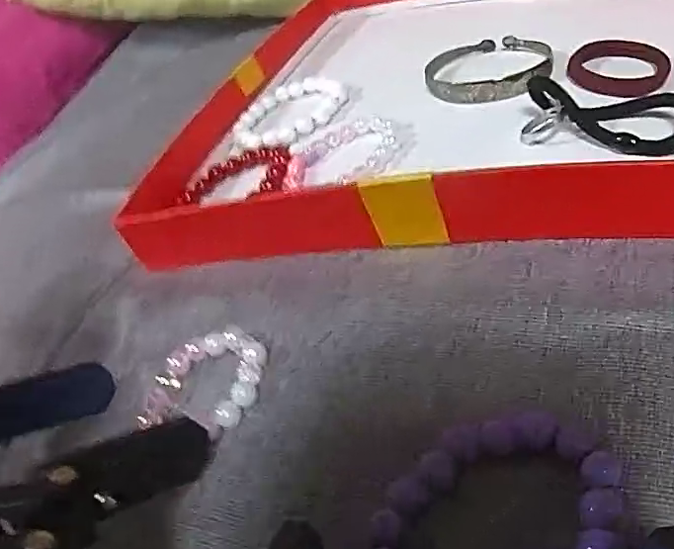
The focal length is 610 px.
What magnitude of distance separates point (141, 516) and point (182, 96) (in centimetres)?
34.5

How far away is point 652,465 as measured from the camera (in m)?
0.121

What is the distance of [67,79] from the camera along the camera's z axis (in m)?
0.584

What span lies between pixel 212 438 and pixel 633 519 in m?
0.123

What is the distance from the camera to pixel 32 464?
0.207 m

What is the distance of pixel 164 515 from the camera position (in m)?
0.166

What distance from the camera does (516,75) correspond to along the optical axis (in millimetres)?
255

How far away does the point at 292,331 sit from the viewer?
20.1 centimetres

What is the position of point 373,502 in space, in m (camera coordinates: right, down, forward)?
(0.008, 0.056, 0.144)

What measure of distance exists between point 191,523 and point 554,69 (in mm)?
248

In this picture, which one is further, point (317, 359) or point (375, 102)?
point (375, 102)

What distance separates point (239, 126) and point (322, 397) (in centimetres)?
20.3

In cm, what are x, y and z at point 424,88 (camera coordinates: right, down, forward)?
(4.0, -9.5, 29.6)

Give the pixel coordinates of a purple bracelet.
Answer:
(501, 527)

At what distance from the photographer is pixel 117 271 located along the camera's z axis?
0.928ft

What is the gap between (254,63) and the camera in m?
0.356

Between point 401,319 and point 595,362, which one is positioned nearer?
point 595,362

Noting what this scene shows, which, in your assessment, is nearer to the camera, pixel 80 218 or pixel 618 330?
pixel 618 330
